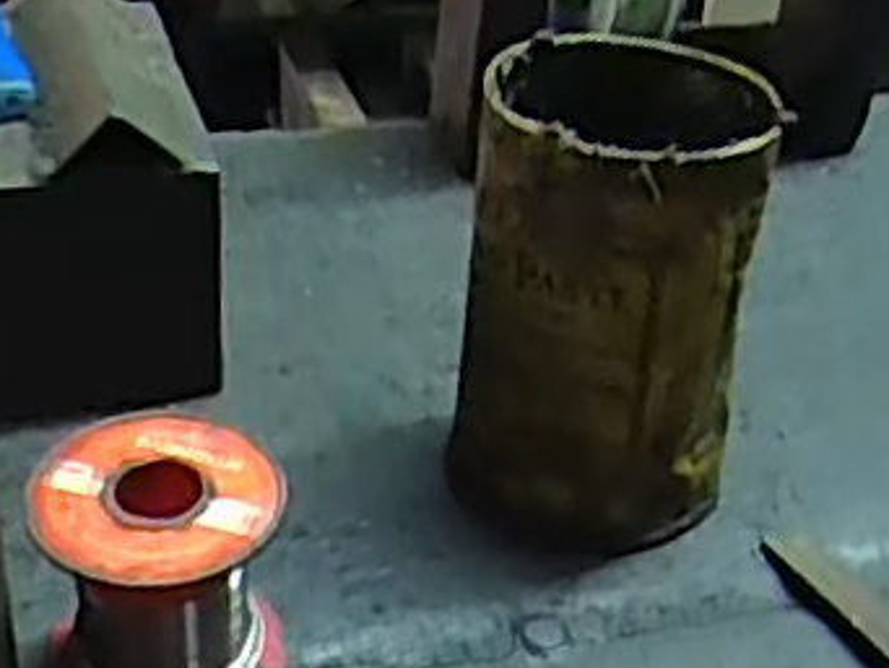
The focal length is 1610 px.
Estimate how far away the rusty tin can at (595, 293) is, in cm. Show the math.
Edge pixels: (646, 38), (560, 548)
Actual size ≈ 13.5 cm
Size in pixels = √((646 − 560)² + (548 − 38)²) = 517 px
Distance from the camera = focal length × actual size / size in pixels = 1610 × 13.5 / 517 = 42.0 cm
